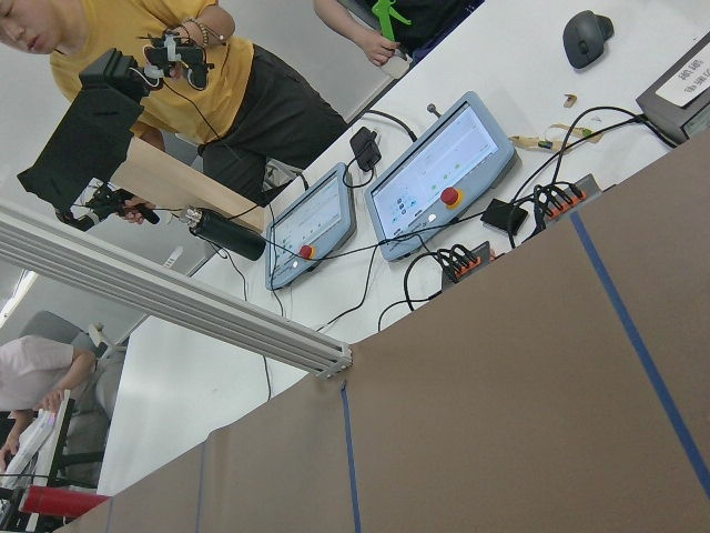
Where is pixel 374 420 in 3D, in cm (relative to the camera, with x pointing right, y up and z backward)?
(2.5, -21.1, -69.6)

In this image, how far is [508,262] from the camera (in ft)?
2.091

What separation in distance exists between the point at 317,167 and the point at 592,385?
961mm

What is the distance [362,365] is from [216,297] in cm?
24.4

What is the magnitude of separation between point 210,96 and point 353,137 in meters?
0.577

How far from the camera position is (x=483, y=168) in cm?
84.2

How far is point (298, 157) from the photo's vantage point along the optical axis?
5.529ft

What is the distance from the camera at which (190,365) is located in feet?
4.658

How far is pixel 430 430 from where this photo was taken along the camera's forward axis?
2.045 ft

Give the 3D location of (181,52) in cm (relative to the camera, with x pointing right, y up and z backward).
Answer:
(-38.5, 46.7, -112.8)

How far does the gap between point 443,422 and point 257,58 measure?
4.388 ft

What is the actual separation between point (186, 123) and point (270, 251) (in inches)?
24.25

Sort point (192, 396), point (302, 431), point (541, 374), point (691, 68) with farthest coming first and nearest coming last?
point (192, 396) > point (302, 431) > point (691, 68) > point (541, 374)

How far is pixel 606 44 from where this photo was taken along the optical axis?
796mm

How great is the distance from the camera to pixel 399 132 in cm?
111.6

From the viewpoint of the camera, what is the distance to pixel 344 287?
1.045m

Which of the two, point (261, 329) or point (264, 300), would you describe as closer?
point (261, 329)

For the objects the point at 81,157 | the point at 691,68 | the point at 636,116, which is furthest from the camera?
the point at 81,157

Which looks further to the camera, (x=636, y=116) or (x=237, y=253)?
(x=237, y=253)

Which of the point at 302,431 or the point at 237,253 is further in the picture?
the point at 237,253

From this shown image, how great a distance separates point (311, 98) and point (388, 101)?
0.508m

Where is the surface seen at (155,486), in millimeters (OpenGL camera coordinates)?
(-419, -464, -1071)

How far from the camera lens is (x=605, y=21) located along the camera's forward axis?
0.798 m
